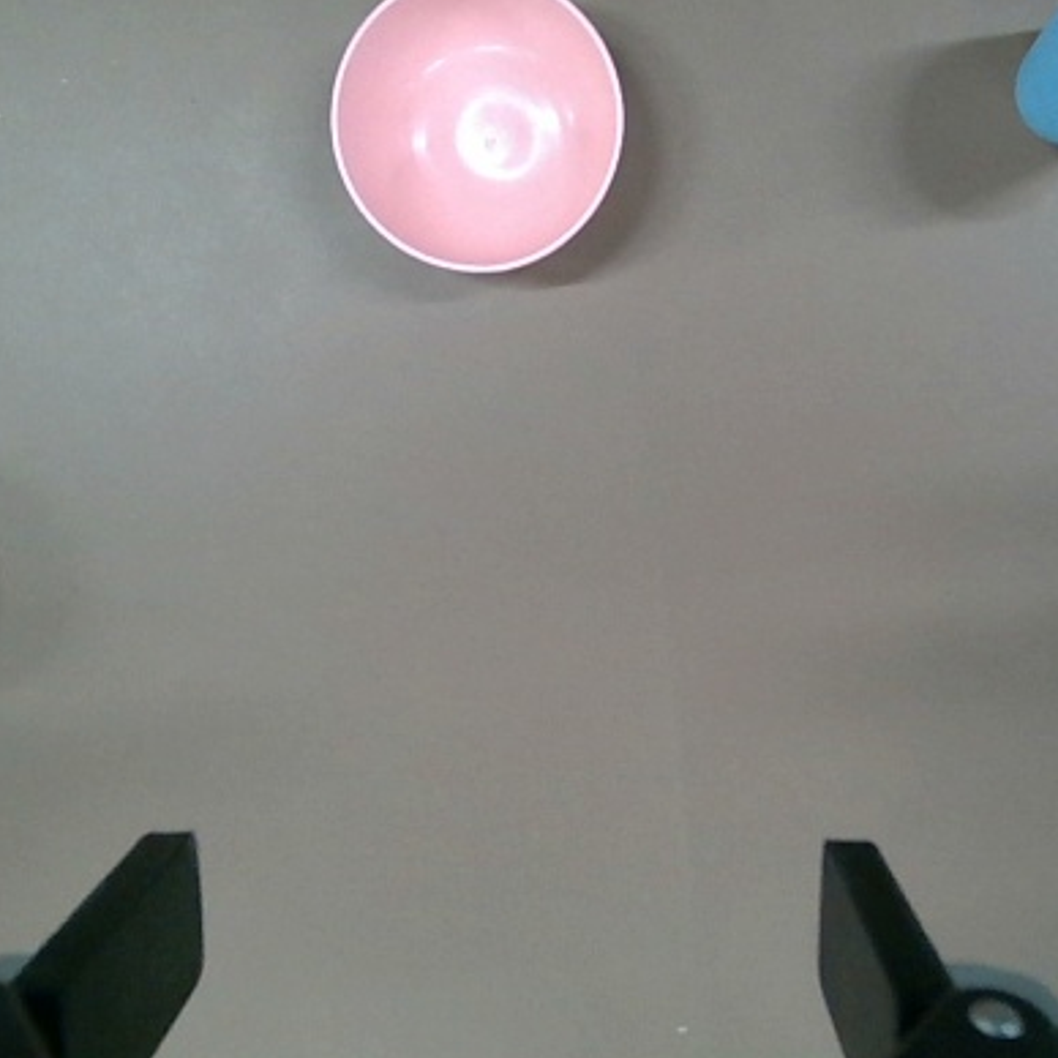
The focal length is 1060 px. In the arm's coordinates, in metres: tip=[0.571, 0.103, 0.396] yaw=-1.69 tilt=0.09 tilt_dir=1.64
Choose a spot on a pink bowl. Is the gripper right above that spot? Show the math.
Pink bowl: at (478, 118)
Going straight down, the gripper lands at: (632, 491)
Gap right in the picture ≈ -0.073 m
Gap up in the picture ≈ 0.190 m
Picture right, in the arm's axes = (cos(yaw), sin(yaw)) = (cos(-1.69), sin(-1.69)) = (-0.119, -0.993)
Picture up, in the arm's axes = (-sin(yaw), cos(yaw)) = (0.993, -0.119)
Move = gap right × picture right + gap up × picture up = -0.073 × (-0.119, -0.993) + 0.190 × (0.993, -0.119) = (0.197, 0.050) m
Goal = tip + move = (0.571, 0.103) + (0.197, 0.050) = (0.768, 0.153) m
Length of the move = √(0.197² + 0.050²) = 0.203 m
Lined up (within 0.02 m)? 0.203 ≥ 0.02, so no
